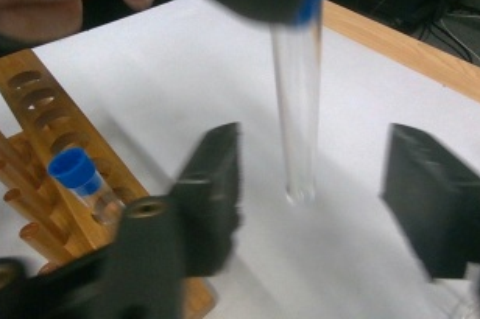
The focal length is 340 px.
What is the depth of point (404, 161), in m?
0.087
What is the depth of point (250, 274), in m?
0.235
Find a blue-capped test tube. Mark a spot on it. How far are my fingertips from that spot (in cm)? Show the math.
Where the fingertips would meet: pixel (306, 151), depth ≈ 11.2 cm
Blue-capped test tube: pixel (72, 168), depth ≈ 14.6 cm
Ahead = object depth − fingertip depth = 14.6 − 11.2 = 3.4 cm
Right of the fingertips ≈ -9.9 cm
Down from the fingertips ≈ 1.0 cm
Total distance = √(ahead² + right² + down²) = √(3.4² + (-9.9)² + 1.0²) = 10.5 cm
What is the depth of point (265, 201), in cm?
27.7
